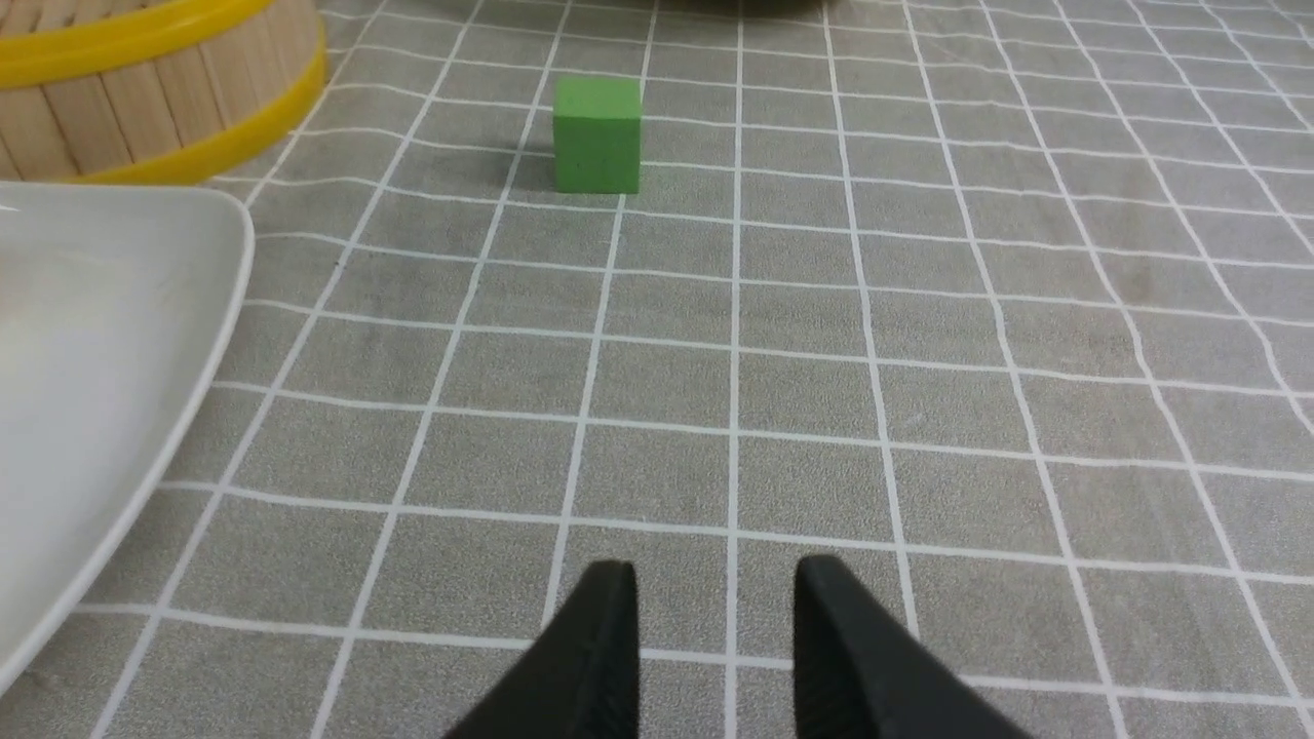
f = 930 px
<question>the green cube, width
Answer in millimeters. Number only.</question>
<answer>34</answer>
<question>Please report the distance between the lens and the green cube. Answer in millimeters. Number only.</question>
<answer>366</answer>
